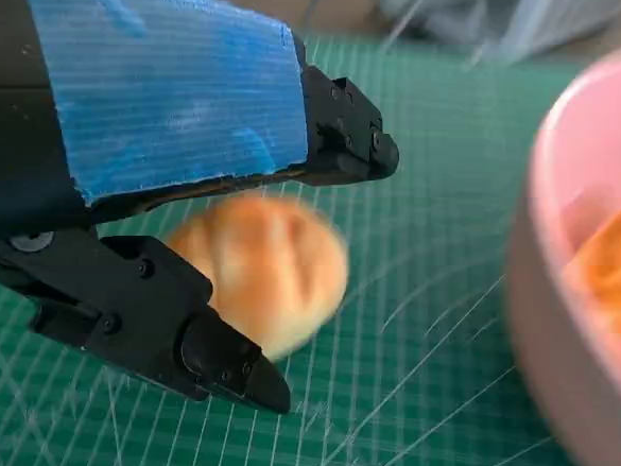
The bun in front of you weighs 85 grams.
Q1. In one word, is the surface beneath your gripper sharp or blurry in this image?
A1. Blurry

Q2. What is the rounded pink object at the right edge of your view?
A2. A pink container

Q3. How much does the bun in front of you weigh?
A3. The bun weighs 85 grams.

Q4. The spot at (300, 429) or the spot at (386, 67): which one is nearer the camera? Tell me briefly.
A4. The spot at (300, 429).

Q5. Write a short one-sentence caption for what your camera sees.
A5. A black gripper with blue tape reaches toward a golden-brown bun on a green cutting mat.

